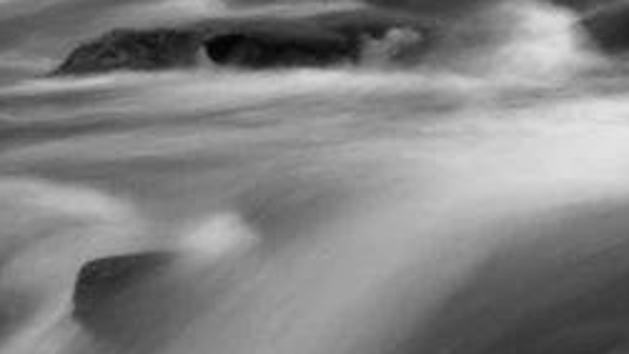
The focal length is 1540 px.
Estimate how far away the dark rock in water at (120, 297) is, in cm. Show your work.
Endpoints: (73, 317), (173, 254)
True span ≈ 38.3 cm
Span in pixels = √((173 − 73)² + (317 − 254)²) = 118 px
Depth = focal length × true span ÷ span in pixels = 1540 × 38.3 ÷ 118 = 499.8 cm
